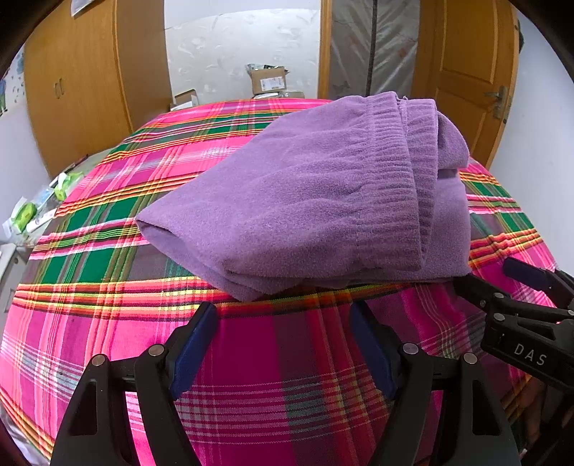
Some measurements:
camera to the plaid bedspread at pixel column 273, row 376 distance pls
3.9 in
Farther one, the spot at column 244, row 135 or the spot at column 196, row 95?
The spot at column 196, row 95
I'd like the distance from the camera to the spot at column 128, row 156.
11.1 in
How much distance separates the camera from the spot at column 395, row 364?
2.5 in
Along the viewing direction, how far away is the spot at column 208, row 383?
3.7 in
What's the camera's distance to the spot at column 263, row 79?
38.9 in
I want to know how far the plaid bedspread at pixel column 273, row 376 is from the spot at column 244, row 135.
12.5 in
